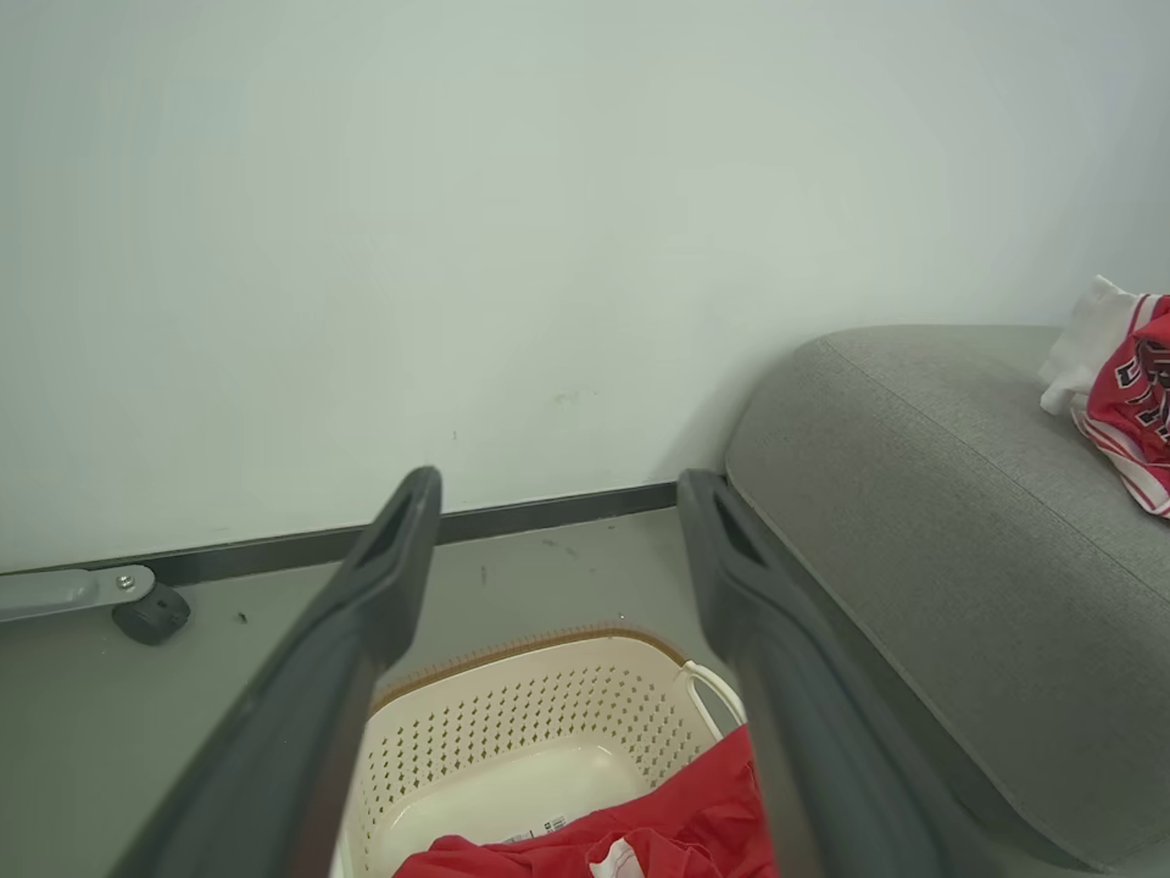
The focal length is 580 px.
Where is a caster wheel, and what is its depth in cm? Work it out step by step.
Pixel: (150, 617)
Edge pixels: (126, 634), (178, 595)
Apparent size = √((178 − 126)² + (634 − 595)²) = 65 px
Physical size ≈ 6.5 cm
Depth = focal length × physical size / apparent size = 580 × 6.5 / 65 = 58.0 cm
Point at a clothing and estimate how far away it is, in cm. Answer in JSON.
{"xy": [724, 845], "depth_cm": 42.8}
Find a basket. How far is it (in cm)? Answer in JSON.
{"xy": [529, 735], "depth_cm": 55.9}
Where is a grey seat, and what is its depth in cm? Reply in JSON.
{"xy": [1109, 648], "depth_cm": 44.7}
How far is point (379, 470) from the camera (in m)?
0.66
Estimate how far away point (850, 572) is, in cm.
64.3
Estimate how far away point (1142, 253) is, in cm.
97.5
